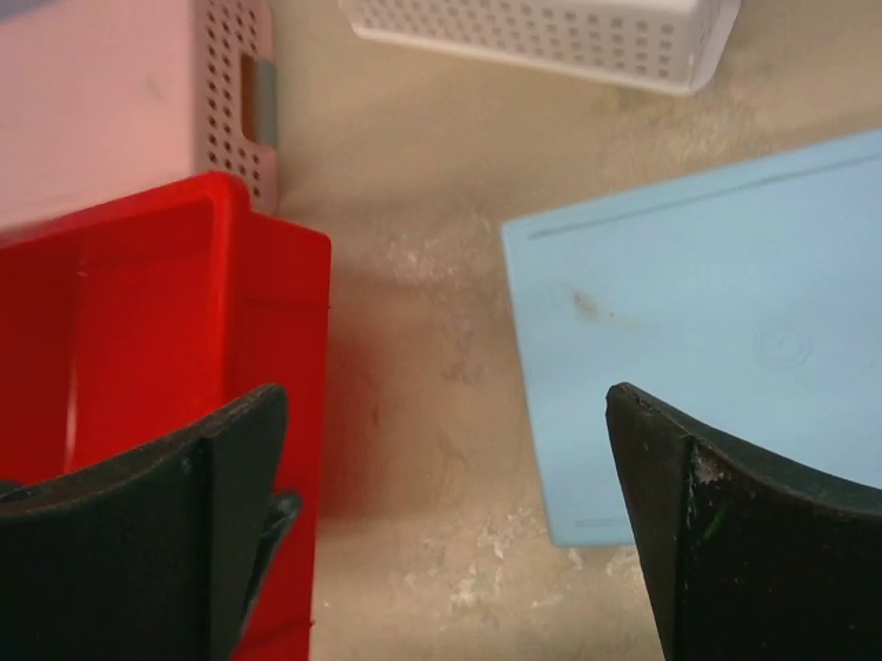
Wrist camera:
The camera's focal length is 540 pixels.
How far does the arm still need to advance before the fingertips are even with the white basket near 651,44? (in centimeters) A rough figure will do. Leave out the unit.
27
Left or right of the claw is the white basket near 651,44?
right
